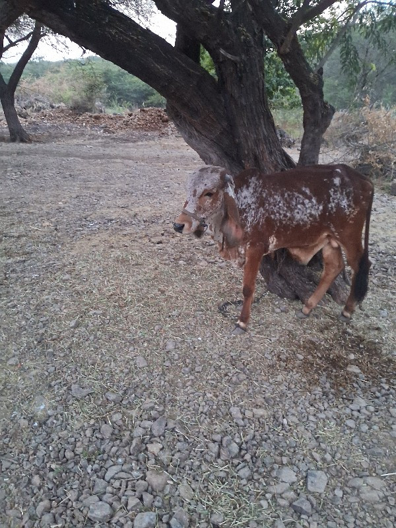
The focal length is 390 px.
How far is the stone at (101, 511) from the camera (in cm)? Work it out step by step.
Edges: (88, 512), (112, 512)
True size ≈ 14.9 cm
Size in the image = 112 - 88 = 24 px
Distance = focal length · true size / size in the image = 390 · 14.9 / 24 = 242.1 cm
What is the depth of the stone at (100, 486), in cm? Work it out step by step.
Edges: (99, 478), (99, 494)
True size ≈ 10.0 cm
Size in the image = 494 - 478 = 16 px
Distance = focal length · true size / size in the image = 390 · 10.0 / 16 = 243.8 cm
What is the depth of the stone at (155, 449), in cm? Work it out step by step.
Edges: (146, 446), (162, 446)
True size ≈ 11.4 cm
Size in the image = 162 - 146 = 16 px
Distance = focal length · true size / size in the image = 390 · 11.4 / 16 = 277.9 cm
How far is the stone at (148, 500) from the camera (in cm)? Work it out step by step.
Edges: (147, 492), (147, 508)
True size ≈ 9.6 cm
Size in the image = 508 - 492 = 16 px
Distance = focal length · true size / size in the image = 390 · 9.6 / 16 = 234.0 cm
